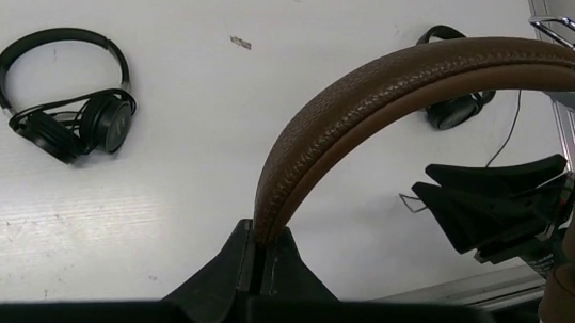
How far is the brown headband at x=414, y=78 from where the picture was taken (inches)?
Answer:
Approx. 4.1 in.
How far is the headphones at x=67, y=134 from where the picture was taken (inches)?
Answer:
Approx. 17.7 in.
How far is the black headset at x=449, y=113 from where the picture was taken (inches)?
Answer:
Approx. 24.2 in.
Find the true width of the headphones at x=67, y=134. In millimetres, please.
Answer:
Approx. 139 mm.
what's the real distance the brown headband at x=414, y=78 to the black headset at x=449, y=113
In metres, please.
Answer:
Approx. 0.556 m.
